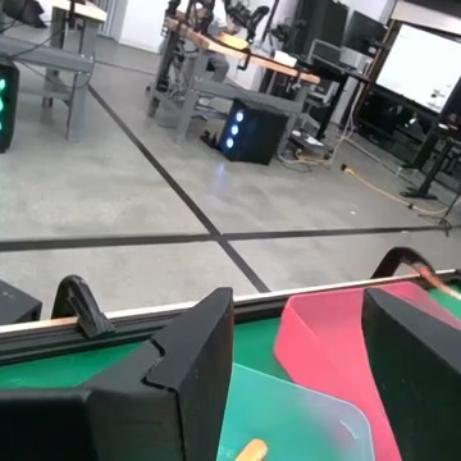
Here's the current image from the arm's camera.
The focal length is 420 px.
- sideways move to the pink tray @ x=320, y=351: Right by 4.8 centimeters
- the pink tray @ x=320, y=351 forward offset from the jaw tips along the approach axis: 24.8 centimeters
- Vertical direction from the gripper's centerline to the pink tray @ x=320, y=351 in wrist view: Down
